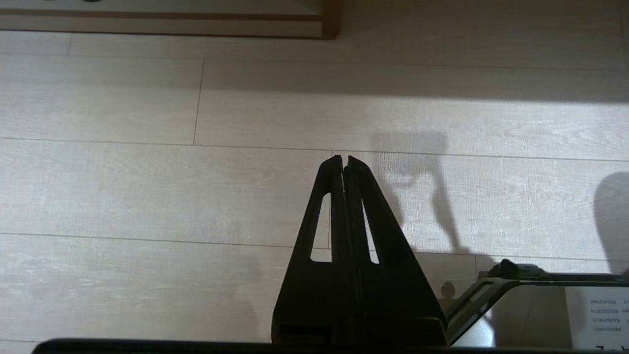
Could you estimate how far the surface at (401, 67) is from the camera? 27.0 inches
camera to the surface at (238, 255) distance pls 24.8 inches
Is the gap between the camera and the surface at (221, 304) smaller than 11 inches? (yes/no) no
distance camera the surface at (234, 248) 25.0 inches
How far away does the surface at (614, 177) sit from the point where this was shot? 24.9 inches
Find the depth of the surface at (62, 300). 24.7 inches
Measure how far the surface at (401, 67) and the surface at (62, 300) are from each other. 32.9 inches
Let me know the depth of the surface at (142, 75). 27.5 inches
